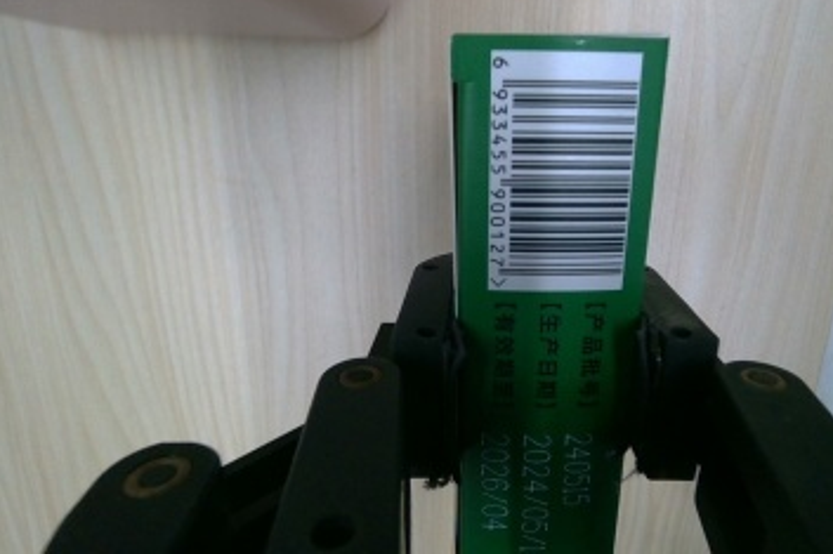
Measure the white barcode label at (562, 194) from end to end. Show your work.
Real size: about 3.5 cm
Edges: (560, 292), (566, 54)
Apparent size = sqrt((566 - 560)^2 + (292 - 54)^2) = 238 px
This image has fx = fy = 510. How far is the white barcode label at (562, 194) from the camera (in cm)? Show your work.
Depth = focal length * real size / apparent size = 510 * 3.5 / 238 = 7.5 cm
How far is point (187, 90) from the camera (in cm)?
22.2
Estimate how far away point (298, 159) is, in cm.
22.7
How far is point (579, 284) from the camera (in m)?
0.08
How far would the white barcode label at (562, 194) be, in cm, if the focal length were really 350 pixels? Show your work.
Depth = focal length * real size / apparent size = 350 * 3.5 / 238 = 5.1 cm
